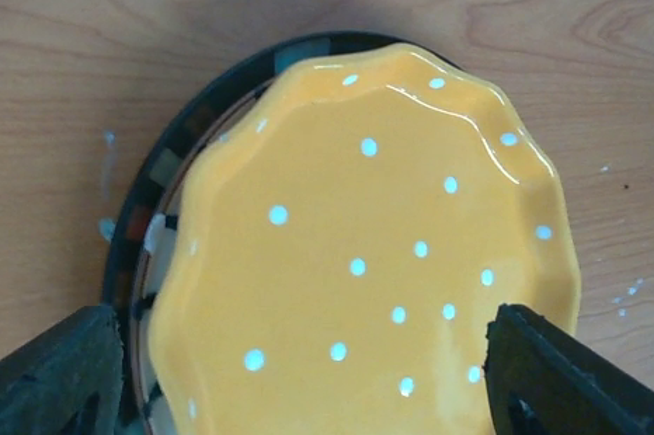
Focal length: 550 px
From the wrist camera view, how far is the orange plate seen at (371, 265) from the fingertips?
1) 12.6cm 2) 7.4cm 3) 36.7cm 4) 21.5cm
-> 1) 12.6cm
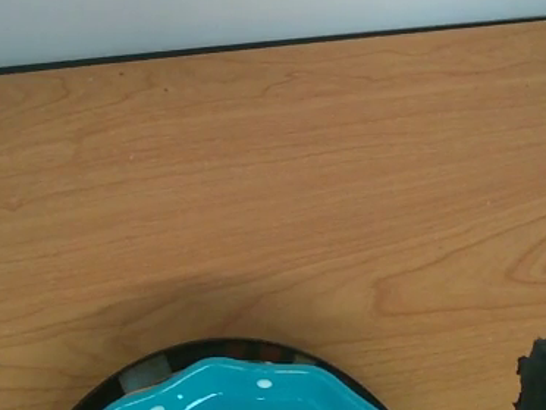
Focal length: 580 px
From the wrist camera view, how far is the dark-rimmed plate seen at (135, 381) from the fingertips?
1) 22.9cm 2) 43.2cm
-> 1) 22.9cm
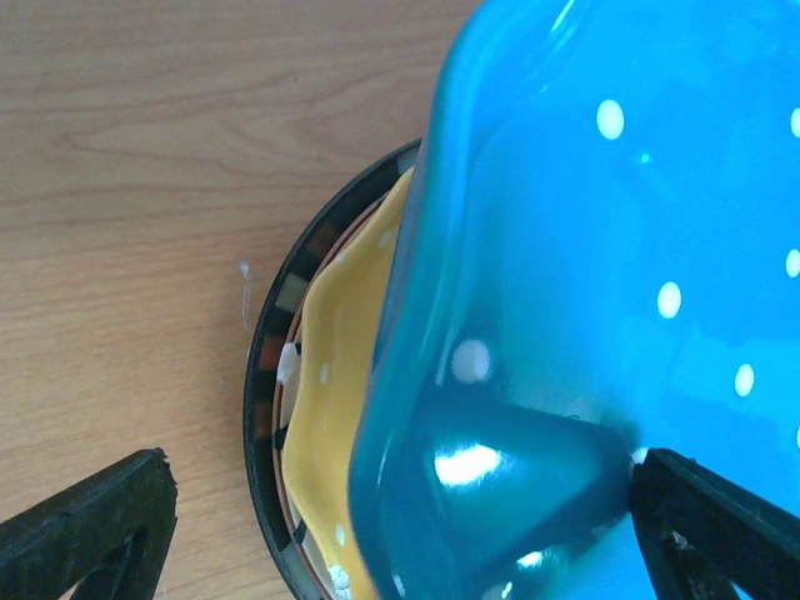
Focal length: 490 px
From the wrist camera view, how far is the black-and-white striped-rim plate seen at (268, 361) from the fingertips?
1) 4.0cm 2) 5.6cm 3) 7.9cm
-> 3) 7.9cm
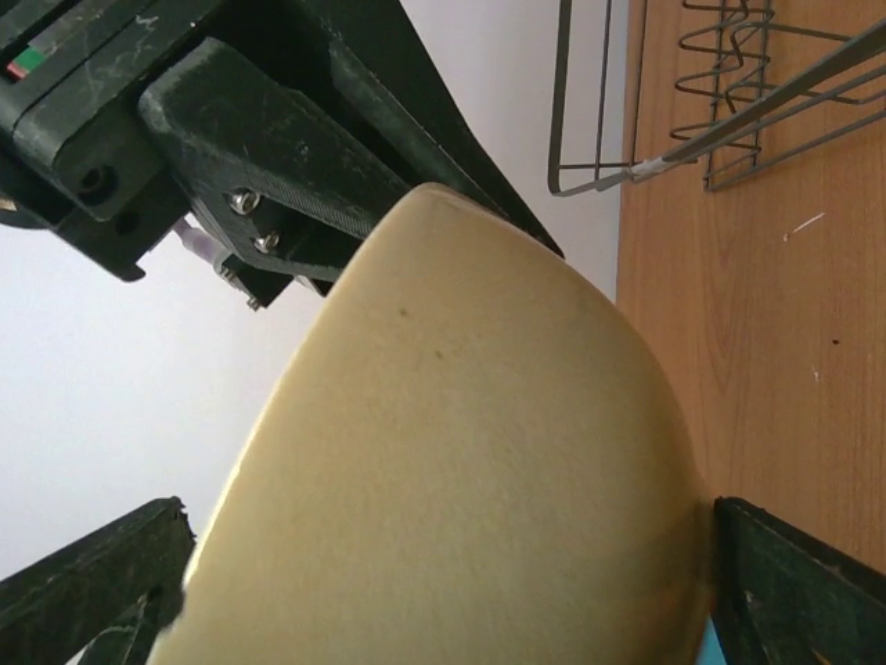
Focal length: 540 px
From the wrist camera view, how far is the bowl seen at (471, 457) from the fingertips?
1) 0.4cm 2) 0.9cm 3) 3.5cm 4) 1.7cm
-> 3) 3.5cm
